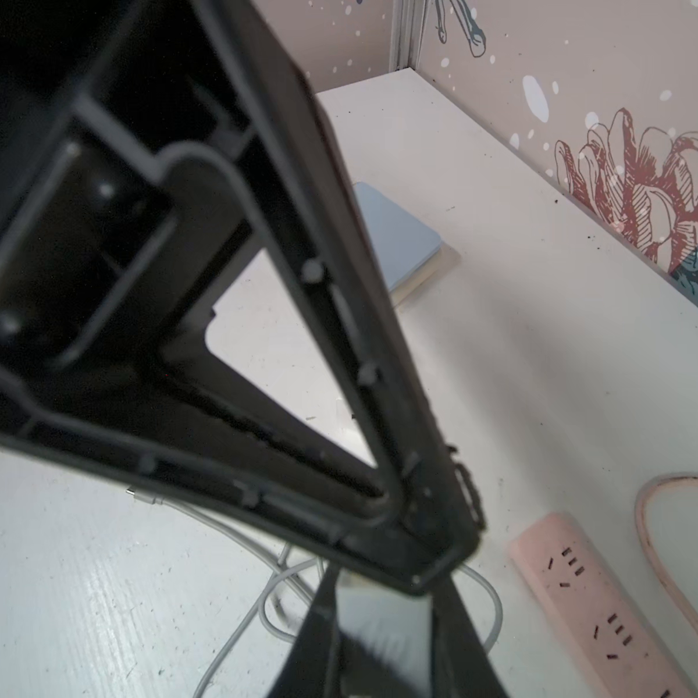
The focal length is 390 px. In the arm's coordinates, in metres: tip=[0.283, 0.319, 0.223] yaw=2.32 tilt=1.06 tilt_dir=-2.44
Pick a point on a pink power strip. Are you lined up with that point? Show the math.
Pink power strip: at (630, 670)
Spot straight below the gripper: (384, 568)
Gap right in the image ≈ 0.169 m
Gap up in the image ≈ -0.028 m
Image right, in the arm's axes = (cos(yaw), sin(yaw)) = (cos(2.32), sin(2.32)) = (-0.681, 0.732)
Image up, in the arm's axes = (-sin(yaw), cos(yaw)) = (-0.732, -0.681)
Move = gap right * image right + gap up * image up = 0.169 * (-0.681, 0.732) + (-0.028) * (-0.732, -0.681) = (-0.095, 0.143) m
Goal = tip + move = (0.283, 0.319) + (-0.095, 0.143) = (0.188, 0.462) m
Length of the move = sqrt((-0.095)^2 + 0.143^2) = 0.172 m
Lined up (within 0.02 m)? 0.172 >= 0.02, so no
